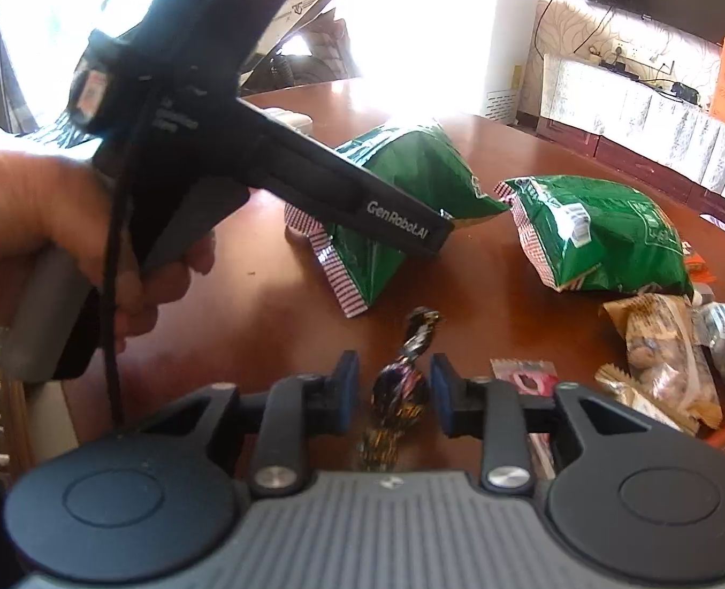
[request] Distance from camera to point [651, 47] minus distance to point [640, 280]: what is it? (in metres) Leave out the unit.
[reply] 1.173
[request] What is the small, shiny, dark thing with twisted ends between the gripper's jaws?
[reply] A wrapped candy
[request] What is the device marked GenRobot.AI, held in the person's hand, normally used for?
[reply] It is a hand-held gripper, used for grasping and picking up objects.
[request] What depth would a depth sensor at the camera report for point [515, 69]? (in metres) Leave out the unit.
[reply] 1.818
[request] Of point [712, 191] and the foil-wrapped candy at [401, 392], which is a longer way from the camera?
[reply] point [712, 191]
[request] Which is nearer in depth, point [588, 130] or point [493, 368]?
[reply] point [493, 368]
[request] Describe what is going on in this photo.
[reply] A hand-held gripper is lined up around a small wrapped candy on a shiny brown table, while a hand holds another black device at the left. Two green snack packets and several smaller wrapped snacks lie on the table. Behind it are a bright window area and a low cabinet draped with a pale cloth.
